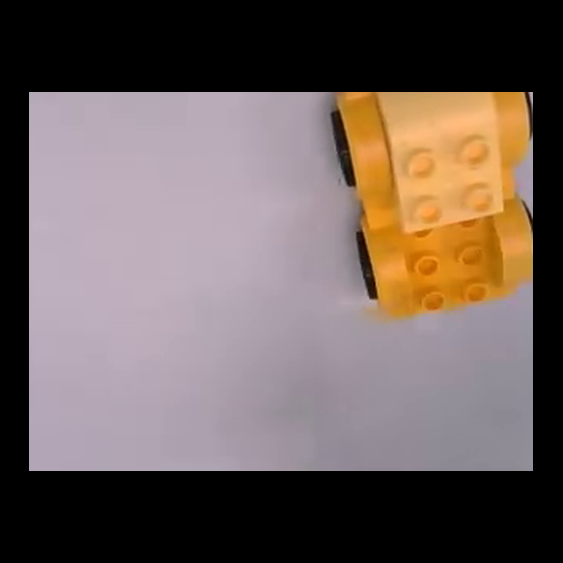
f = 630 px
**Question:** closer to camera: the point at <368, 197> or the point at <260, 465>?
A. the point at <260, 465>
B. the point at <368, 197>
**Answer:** B

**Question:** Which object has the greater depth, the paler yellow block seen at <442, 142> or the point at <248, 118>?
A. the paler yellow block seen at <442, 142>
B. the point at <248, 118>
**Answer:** B

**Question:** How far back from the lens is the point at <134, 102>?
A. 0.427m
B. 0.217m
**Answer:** B

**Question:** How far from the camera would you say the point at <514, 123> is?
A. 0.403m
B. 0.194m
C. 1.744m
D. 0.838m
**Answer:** B

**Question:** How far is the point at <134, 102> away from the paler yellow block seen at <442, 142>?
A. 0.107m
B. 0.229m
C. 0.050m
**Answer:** A

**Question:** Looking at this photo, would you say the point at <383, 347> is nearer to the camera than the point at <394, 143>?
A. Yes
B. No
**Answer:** B

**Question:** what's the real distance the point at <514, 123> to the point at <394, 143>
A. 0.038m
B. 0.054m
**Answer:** A

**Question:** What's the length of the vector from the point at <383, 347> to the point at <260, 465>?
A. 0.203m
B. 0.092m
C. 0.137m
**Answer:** B

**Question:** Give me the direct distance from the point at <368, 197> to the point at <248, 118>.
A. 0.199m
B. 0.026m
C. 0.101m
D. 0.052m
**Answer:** D

